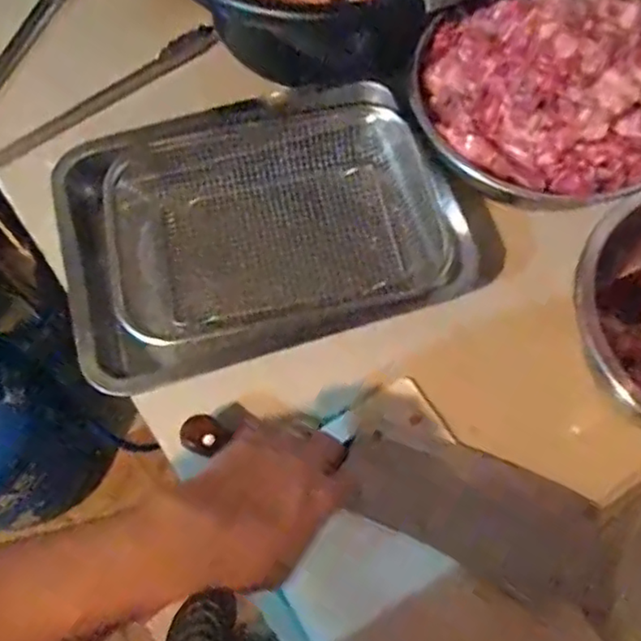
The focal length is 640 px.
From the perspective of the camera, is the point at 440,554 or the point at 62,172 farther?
the point at 62,172

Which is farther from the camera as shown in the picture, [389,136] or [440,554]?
[389,136]

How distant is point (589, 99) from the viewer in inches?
20.46

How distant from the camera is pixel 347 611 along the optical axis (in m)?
0.52

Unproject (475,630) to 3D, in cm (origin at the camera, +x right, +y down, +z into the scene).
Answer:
(12.0, 24.1, 49.9)

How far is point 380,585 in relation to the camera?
0.52m

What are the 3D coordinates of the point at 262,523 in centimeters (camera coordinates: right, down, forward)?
(-3.7, 12.9, 40.7)

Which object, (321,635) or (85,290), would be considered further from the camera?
(85,290)

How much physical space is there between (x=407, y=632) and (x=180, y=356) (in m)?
0.29

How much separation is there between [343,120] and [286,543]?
428 millimetres

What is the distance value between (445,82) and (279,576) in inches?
16.85

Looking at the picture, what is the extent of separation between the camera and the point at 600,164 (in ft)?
1.75

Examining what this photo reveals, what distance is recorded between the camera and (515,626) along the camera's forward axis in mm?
495

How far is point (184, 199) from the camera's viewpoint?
2.096 ft

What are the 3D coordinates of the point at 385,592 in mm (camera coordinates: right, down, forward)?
(52, 221, 520)

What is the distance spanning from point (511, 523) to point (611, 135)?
0.33 metres

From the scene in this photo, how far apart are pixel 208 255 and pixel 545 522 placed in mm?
391

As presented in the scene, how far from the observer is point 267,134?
659 mm

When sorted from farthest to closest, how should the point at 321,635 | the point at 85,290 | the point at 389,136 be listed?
the point at 389,136
the point at 85,290
the point at 321,635

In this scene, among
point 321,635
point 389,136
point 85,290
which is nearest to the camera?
point 321,635

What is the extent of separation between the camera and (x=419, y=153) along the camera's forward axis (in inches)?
23.26

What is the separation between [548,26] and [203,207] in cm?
35.1

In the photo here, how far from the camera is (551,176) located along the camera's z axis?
53.8 cm
